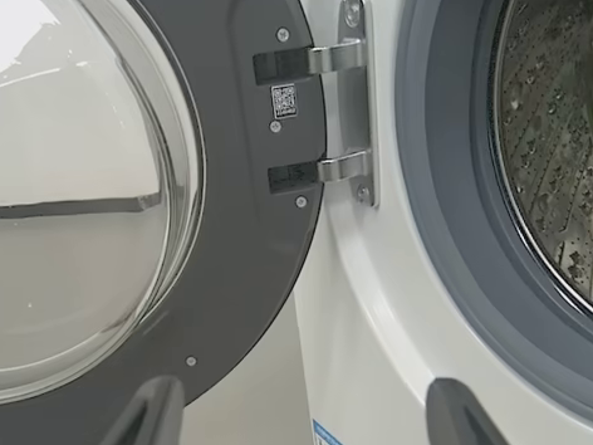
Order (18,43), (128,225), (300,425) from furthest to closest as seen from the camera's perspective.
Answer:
(300,425) > (128,225) > (18,43)

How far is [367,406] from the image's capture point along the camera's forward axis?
49.9 cm

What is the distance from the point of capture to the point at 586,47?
1.846 ft

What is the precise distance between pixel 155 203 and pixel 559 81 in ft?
1.250

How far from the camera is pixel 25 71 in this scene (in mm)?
341

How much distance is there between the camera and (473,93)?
1.323 ft

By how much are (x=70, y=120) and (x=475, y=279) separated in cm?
26.0

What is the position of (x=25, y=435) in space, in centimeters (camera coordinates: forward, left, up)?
(43.3, 20.0, -15.6)

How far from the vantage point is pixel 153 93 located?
0.370 meters

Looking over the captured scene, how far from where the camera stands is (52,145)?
361 mm

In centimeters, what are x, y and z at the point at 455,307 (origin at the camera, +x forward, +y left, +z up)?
(40.5, -10.5, -5.6)

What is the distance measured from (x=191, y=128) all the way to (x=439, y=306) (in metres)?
0.200

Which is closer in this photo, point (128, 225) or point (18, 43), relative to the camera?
point (18, 43)

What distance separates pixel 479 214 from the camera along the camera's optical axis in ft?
1.354

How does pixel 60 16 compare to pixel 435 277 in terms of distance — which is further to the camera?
pixel 435 277

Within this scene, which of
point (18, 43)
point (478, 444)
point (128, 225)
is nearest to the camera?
point (478, 444)

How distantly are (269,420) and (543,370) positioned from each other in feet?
1.608

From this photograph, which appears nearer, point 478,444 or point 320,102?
point 478,444

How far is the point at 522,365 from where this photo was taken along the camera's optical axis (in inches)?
14.59

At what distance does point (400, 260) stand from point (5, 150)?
0.263 metres

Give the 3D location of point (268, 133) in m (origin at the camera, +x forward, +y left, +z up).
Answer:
(0.409, 0.019, 0.057)

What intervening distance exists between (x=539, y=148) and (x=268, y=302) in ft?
0.958

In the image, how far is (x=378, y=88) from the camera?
16.07 inches
